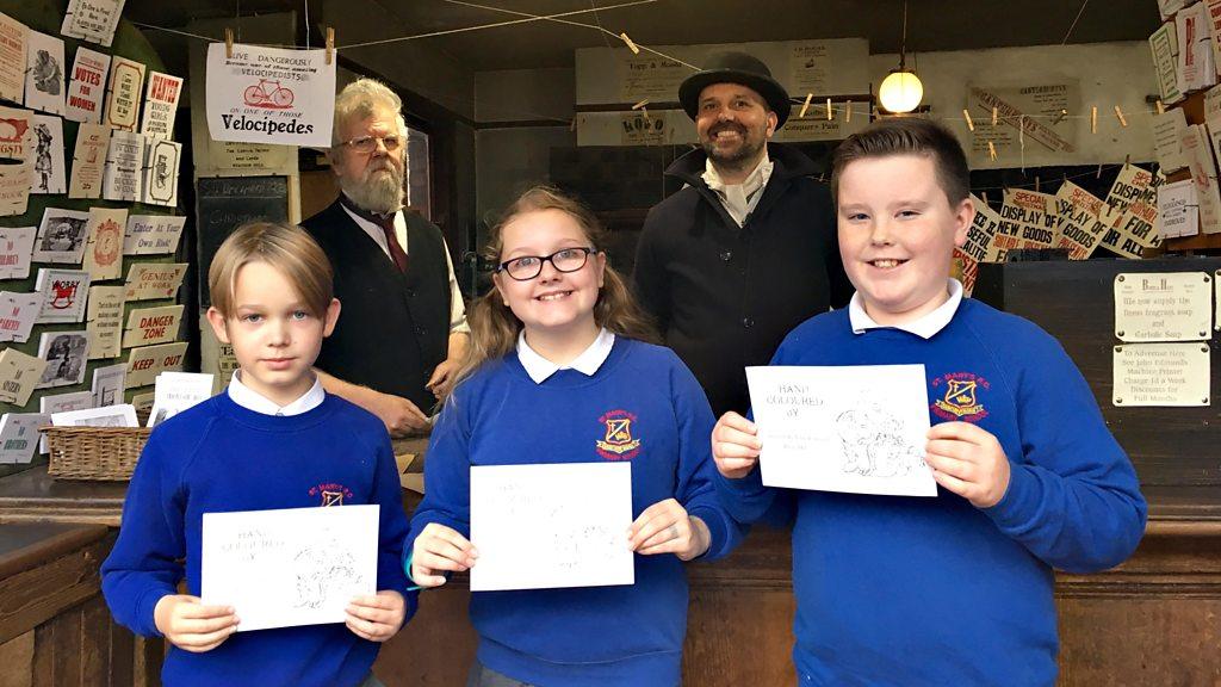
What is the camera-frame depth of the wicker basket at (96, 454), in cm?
198.6
